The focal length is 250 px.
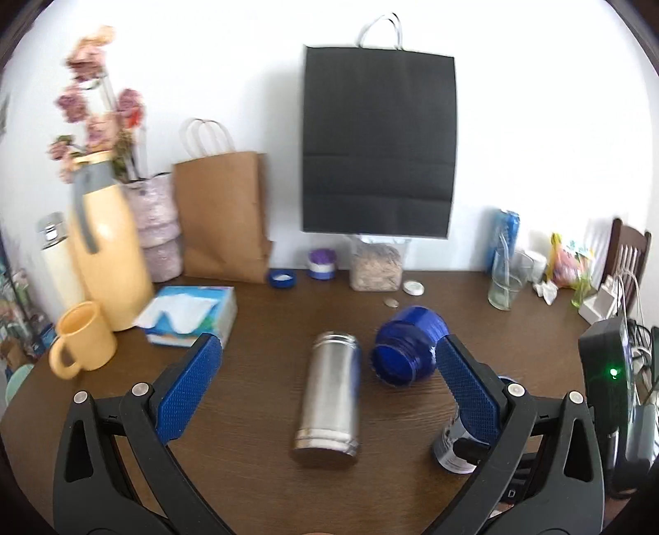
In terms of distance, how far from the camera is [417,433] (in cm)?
21.6

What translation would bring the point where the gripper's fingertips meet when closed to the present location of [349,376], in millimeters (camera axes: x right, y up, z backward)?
(23, -84, -114)

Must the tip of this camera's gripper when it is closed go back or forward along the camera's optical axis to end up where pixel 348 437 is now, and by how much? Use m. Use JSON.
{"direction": "forward", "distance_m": 0.044}

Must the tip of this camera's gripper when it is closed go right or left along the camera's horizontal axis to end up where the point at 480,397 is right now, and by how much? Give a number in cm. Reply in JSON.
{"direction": "right", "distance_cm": 5.0}

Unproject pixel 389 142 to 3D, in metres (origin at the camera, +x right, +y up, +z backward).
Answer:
(0.094, 0.183, -0.350)

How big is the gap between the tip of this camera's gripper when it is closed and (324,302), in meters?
0.323

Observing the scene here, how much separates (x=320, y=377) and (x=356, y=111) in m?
0.360

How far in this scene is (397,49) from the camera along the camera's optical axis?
289mm

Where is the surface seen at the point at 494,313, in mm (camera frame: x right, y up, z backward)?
(319, -98, -403)

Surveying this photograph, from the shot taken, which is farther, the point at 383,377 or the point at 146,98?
the point at 146,98

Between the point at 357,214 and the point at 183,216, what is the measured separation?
37.4 cm

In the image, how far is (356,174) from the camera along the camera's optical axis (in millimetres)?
374

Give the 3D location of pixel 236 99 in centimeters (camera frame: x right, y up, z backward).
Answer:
(-18.5, 33.0, -41.5)

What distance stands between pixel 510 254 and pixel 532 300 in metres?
0.120

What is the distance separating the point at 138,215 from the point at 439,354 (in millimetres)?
547

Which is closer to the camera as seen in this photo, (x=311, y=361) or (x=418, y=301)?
(x=311, y=361)

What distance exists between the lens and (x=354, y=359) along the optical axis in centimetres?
26.8

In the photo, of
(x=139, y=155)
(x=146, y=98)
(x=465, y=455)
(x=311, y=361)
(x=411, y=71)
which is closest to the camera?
(x=465, y=455)

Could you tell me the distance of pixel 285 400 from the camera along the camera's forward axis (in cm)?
26.3

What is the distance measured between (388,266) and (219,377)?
33.7cm

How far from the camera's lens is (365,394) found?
10.71 inches

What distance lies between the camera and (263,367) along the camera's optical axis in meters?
0.308

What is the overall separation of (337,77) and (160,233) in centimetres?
45.4

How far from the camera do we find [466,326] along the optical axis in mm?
380

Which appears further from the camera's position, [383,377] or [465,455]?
[383,377]

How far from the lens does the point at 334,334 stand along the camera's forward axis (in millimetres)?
289

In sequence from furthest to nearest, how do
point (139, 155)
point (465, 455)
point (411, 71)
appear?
point (139, 155) > point (411, 71) > point (465, 455)
